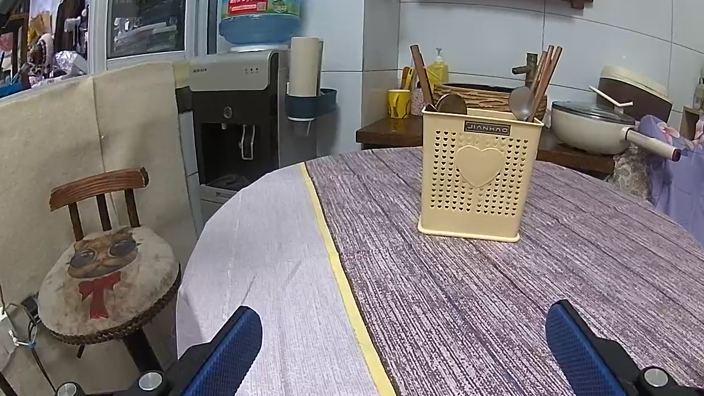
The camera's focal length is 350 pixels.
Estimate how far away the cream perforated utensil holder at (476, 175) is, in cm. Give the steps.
Actual size ~ 12.9 cm
Opposite edges: (423, 168), (530, 178)
Size in the image = sqrt((530 - 423)**2 + (178 - 168)**2) = 107 px
Depth = focal length * actual size / size in the image = 350 * 12.9 / 107 = 42.2 cm
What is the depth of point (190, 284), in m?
0.311
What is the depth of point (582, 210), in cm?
54.3
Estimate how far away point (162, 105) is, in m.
0.821
